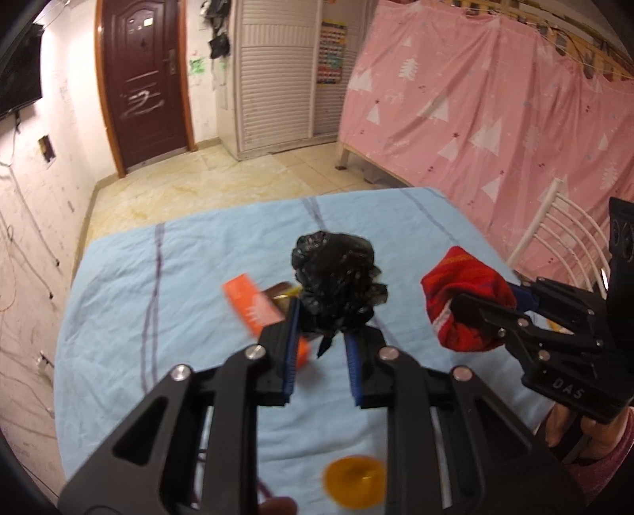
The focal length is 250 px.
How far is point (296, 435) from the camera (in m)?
0.136
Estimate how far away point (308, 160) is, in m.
2.090
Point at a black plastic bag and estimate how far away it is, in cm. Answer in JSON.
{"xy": [335, 269], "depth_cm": 9.8}
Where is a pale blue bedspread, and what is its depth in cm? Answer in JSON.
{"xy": [146, 308], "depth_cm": 19.2}
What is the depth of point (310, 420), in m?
0.146
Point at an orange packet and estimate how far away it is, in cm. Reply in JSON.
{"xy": [252, 304], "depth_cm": 18.8}
